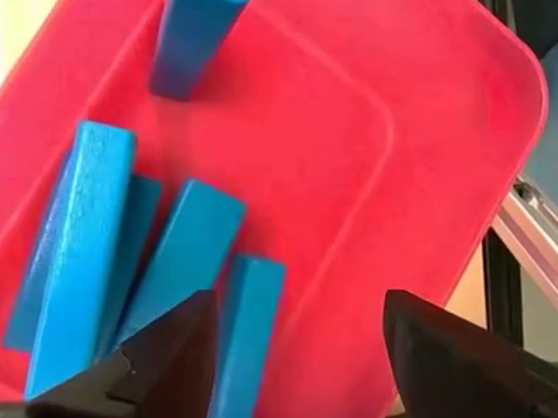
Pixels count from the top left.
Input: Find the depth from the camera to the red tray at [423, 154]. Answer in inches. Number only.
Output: 7.2
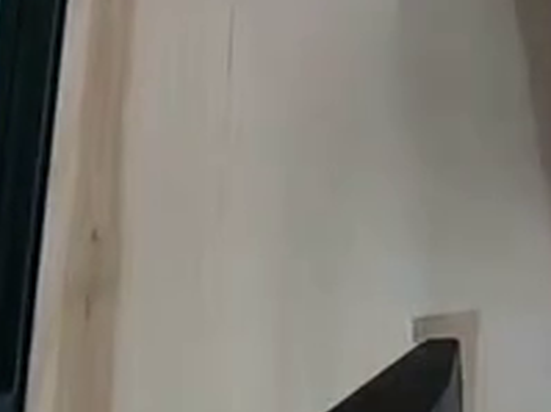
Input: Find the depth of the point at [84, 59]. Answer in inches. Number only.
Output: 10.7
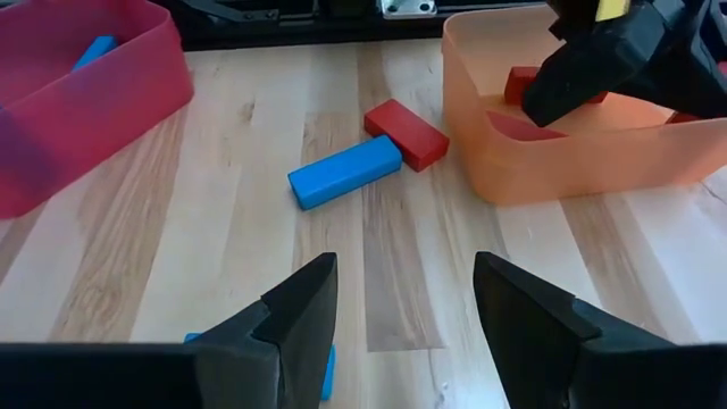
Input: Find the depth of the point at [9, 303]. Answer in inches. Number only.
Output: 8.4
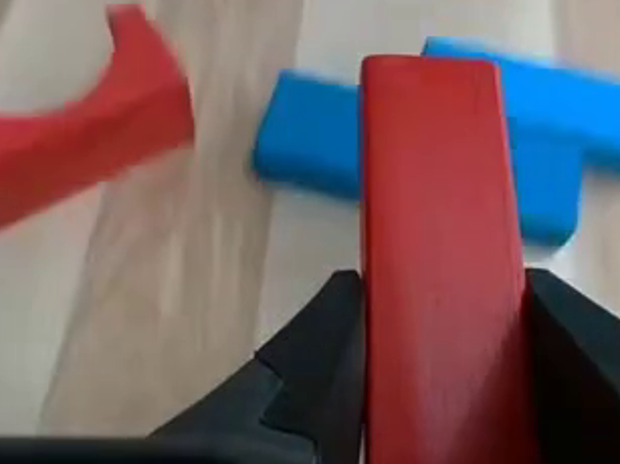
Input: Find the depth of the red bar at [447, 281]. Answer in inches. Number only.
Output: 3.7
